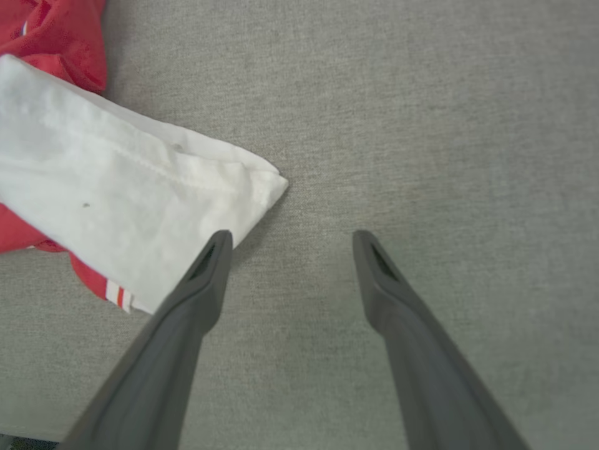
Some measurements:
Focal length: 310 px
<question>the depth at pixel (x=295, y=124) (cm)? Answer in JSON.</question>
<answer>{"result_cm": 15.5}</answer>
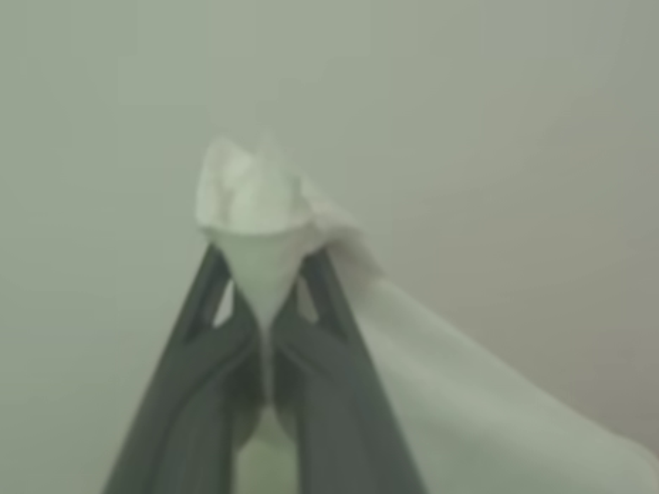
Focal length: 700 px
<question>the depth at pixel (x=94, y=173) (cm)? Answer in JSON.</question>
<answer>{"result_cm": 30.3}</answer>
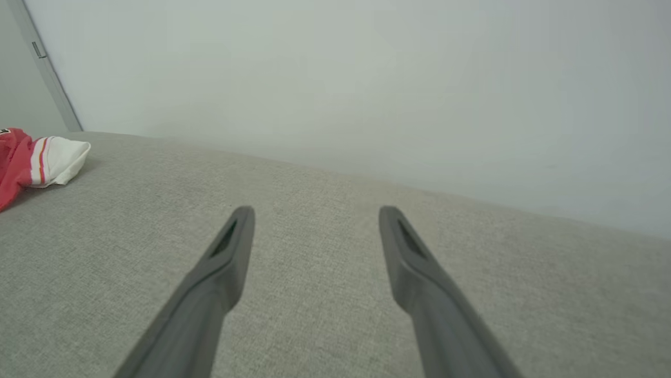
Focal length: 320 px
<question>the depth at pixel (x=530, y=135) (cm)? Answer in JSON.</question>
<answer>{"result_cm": 42.8}</answer>
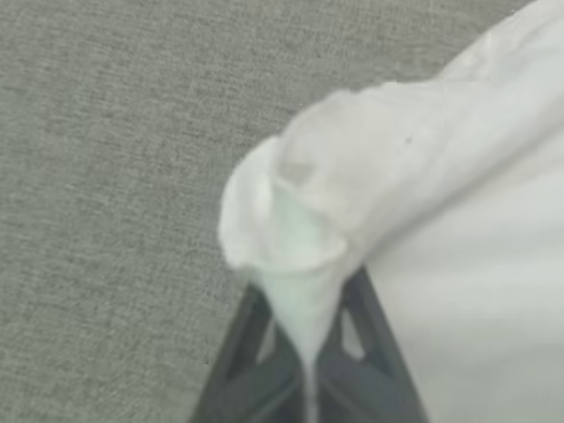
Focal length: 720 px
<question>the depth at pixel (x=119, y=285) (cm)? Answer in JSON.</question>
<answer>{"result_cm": 17.1}</answer>
